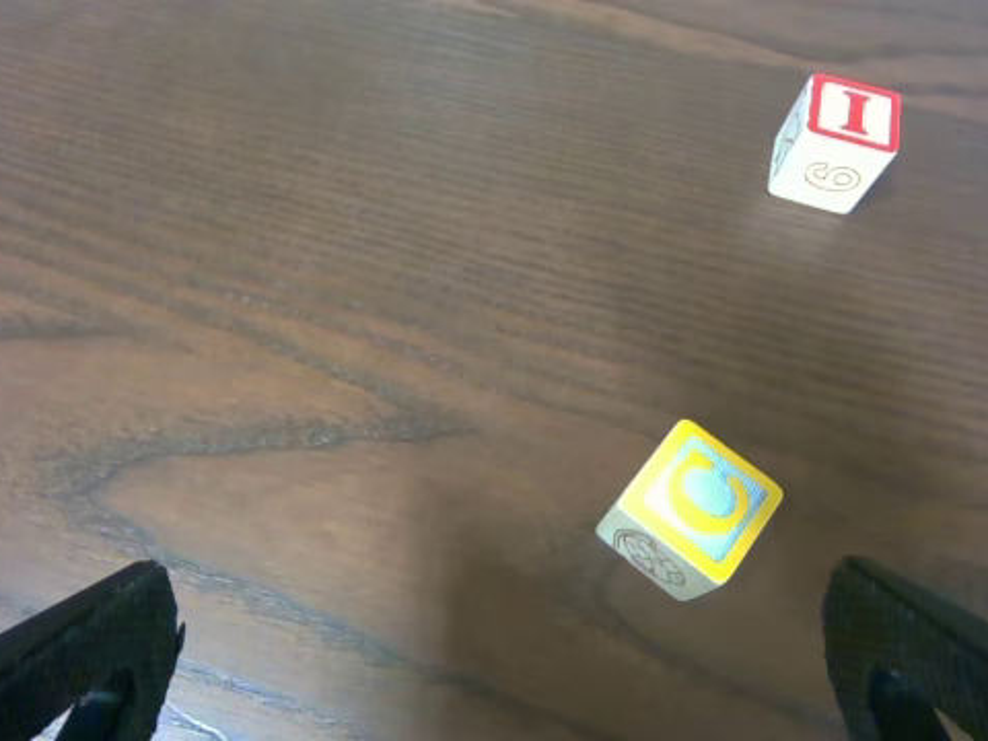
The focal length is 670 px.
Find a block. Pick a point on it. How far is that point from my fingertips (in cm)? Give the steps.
Where the fingertips would meet: pixel (488, 612), depth ≈ 9.5 cm
Block: pixel (682, 525), depth ≈ 15.4 cm
Forward = object depth - fingertip depth = 15.4 - 9.5 = 5.9 cm
Right of the fingertips ≈ 4.5 cm
Down from the fingertips ≈ 0.2 cm
Distance = √(forward² + right² + down²) = √(5.9² + 4.5² + 0.2²) = 7.4 cm
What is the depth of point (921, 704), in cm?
8.1
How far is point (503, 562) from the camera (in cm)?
17.8
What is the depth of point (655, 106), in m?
0.26
